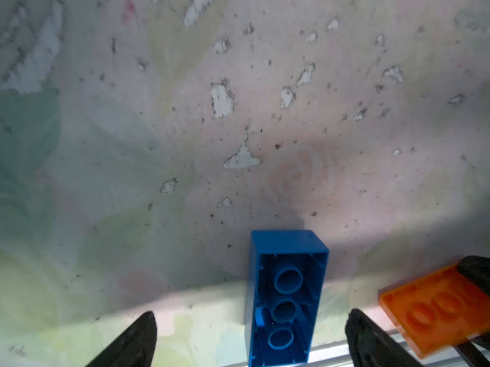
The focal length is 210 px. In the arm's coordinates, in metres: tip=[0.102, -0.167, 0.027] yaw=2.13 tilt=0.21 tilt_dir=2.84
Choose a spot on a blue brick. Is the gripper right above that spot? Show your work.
Blue brick: at (285, 295)
Spot straight below the gripper: (247, 312)
Gap right in the picture ≈ 0.018 m
Gap up in the picture ≈ 0.008 m
Picture right, in the arm's axes = (cos(yaw), sin(yaw)) = (cos(2.13), sin(2.13)) = (-0.531, 0.848)
Picture up, in the arm's axes = (-sin(yaw), cos(yaw)) = (-0.848, -0.531)
Move = gap right × picture right + gap up × picture up = 0.018 × (-0.531, 0.848) + 0.008 × (-0.848, -0.531) = (-0.016, 0.011) m
Goal = tip + move = (0.102, -0.167) + (-0.016, 0.011) = (0.086, -0.156) m
Distance to move = √((-0.016)² + 0.011²) = 0.019 m
Lined up (within 0.02 m)? 0.019 < 0.02, so yes
